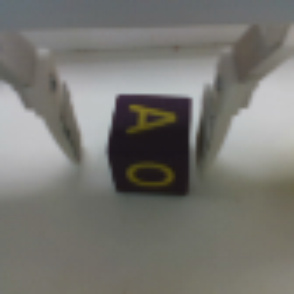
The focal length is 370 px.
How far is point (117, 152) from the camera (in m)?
0.16
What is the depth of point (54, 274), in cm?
15.9
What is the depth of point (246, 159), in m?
0.19
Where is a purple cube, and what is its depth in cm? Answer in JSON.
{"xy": [148, 148], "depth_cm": 15.4}
